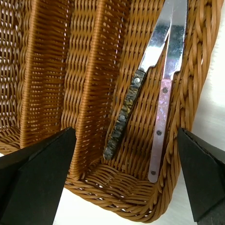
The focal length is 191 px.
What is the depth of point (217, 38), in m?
0.191
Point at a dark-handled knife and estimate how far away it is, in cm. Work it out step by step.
Pixel: (125, 109)
Edges: (107, 159), (172, 5)
Size in pixels = √((172 − 107)² + (159 − 5)²) = 167 px
Real size ≈ 18.9 cm
Depth = focal length × real size ÷ size in pixels = 191 × 18.9 ÷ 167 = 21.6 cm
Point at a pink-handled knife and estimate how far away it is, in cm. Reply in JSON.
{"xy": [163, 113], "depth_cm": 20.7}
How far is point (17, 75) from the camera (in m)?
0.297
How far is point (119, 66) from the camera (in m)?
0.227
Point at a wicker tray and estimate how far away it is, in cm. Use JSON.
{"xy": [47, 64], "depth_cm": 23.6}
